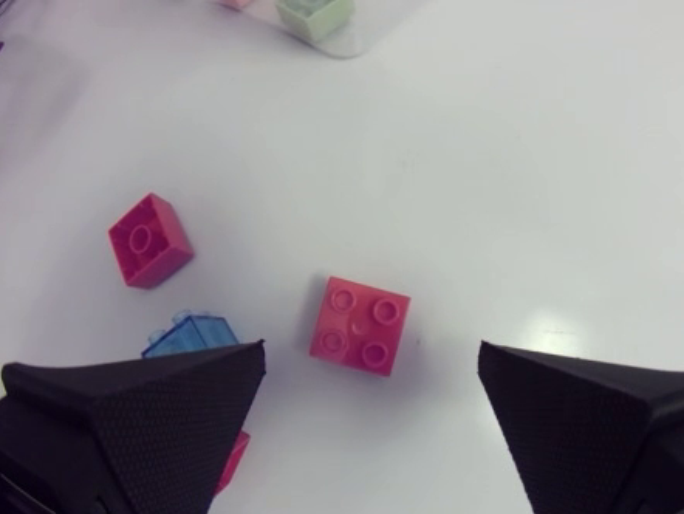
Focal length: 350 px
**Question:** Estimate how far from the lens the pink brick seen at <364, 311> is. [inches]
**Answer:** Roughly 5.1 inches.

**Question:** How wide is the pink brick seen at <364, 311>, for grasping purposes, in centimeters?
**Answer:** Close to 3.1 centimeters.

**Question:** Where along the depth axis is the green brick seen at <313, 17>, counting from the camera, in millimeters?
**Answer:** The camera is 151 millimeters from the green brick seen at <313, 17>.

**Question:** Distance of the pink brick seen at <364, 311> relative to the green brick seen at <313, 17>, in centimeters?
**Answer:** Approximately 15.0 centimeters.

